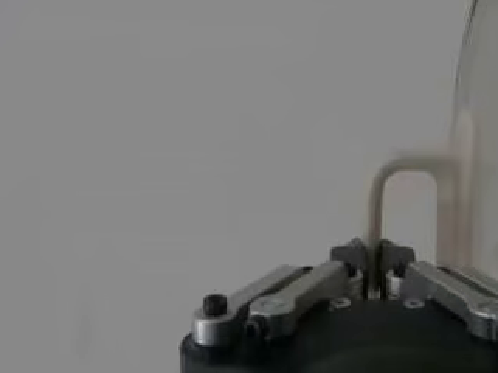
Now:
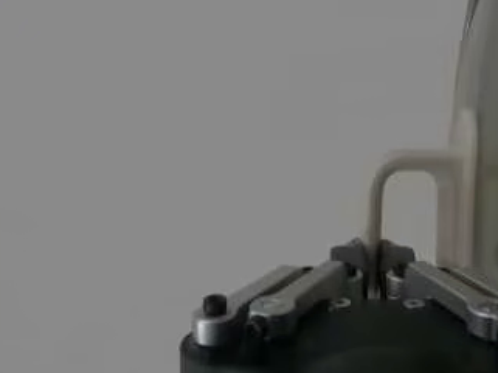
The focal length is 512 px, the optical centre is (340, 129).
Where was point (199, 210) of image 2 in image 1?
[254, 95]
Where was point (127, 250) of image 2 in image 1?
[182, 132]
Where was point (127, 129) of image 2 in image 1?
[188, 13]
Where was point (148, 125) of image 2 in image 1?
[208, 9]
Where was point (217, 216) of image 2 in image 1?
[272, 102]
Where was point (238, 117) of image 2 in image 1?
[296, 4]
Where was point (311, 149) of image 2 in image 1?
[367, 39]
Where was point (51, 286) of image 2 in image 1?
[106, 164]
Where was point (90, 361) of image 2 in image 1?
[140, 240]
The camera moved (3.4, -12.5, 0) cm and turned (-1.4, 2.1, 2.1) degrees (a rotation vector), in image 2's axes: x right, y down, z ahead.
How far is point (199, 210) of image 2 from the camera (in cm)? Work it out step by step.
Match in image 1: (254, 95)
Lens distortion: small
With the camera's turn undone = (254, 95) rotated by (1.4, -2.1, -2.1) degrees = (233, 86)
Shift in y = 86 - 210 = -124 px
Pixels from centre = 86 - 129 = -43 px
Depth = (focal length * move down - pixels from centre * move ahead) / shift = (512 * (-12.5) - (-43) * 0) / (-124) = (-6400 - 0) / (-124) = -6400 / (-124) = 51.6 cm
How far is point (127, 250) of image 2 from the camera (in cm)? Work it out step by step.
Match in image 1: (182, 132)
Lens distortion: small
With the camera's turn undone = (182, 132) rotated by (1.4, -2.1, -2.1) degrees = (161, 126)
Shift in y = 126 - 250 = -124 px
Pixels from centre = 126 - 129 = -3 px
Depth = (focal length * move down - pixels from centre * move ahead) / shift = (512 * (-12.5) - (-3) * 0) / (-124) = (-6400 - 0) / (-124) = -6400 / (-124) = 51.6 cm
